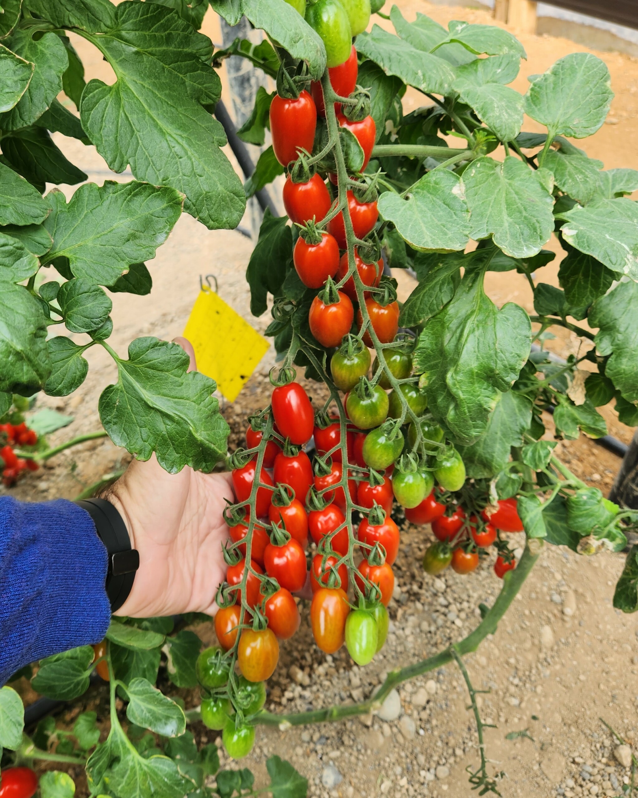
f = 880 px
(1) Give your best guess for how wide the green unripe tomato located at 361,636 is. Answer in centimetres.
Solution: 1.9 cm.
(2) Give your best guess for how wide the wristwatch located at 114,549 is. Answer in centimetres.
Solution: 1.6 cm.
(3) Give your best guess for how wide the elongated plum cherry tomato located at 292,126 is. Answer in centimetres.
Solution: 2.2 cm.
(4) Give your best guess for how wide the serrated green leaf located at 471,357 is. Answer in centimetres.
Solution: 5.7 cm.
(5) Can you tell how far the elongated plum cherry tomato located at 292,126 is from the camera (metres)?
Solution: 0.440 m.
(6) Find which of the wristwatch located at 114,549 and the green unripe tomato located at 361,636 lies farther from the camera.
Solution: The wristwatch.
